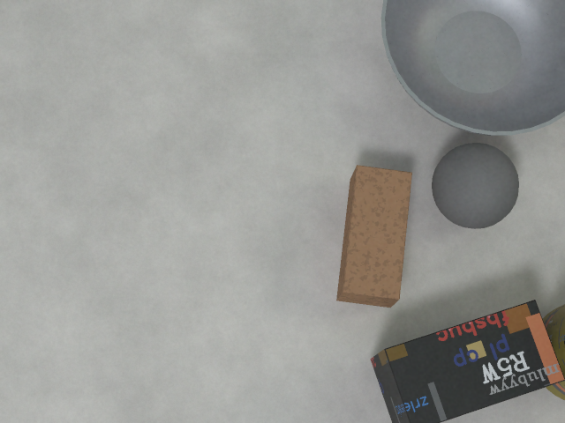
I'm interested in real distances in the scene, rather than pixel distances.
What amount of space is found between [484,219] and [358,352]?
14.0 cm

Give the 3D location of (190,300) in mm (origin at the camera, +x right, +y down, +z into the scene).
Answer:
(-71, 69, 899)

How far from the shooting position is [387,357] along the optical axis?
82.2cm

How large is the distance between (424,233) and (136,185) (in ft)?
0.757

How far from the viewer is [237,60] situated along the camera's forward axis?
3.097ft

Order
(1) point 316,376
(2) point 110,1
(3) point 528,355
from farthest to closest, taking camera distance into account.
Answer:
(2) point 110,1
(1) point 316,376
(3) point 528,355

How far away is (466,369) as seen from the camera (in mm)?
822

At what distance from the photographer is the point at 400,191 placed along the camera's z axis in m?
0.879

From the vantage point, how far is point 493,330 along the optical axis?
830 millimetres

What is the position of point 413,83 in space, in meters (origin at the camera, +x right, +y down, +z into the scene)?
(0.104, -0.102, 0.923)

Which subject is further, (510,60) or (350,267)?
(510,60)

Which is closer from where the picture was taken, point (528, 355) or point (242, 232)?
point (528, 355)

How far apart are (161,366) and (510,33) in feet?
1.286

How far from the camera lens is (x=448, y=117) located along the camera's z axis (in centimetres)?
91.1

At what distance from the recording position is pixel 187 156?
924 mm

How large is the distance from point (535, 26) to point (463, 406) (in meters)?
0.331

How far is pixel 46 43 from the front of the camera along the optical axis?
938 millimetres
